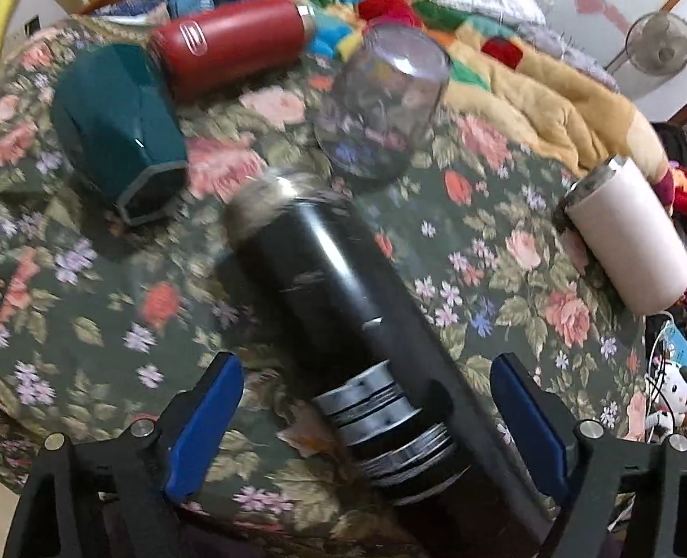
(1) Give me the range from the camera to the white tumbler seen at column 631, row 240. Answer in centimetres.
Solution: I'd say 21.2 cm.
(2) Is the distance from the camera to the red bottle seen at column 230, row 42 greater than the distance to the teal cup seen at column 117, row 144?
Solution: yes
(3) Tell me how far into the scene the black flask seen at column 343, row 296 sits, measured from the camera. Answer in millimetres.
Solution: Its depth is about 125 mm.
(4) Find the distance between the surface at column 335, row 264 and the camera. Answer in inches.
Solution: That's 5.0 in.
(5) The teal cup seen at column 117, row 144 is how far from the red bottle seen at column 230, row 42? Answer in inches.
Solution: I'd say 4.4 in.
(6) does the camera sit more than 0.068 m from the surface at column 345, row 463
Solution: yes
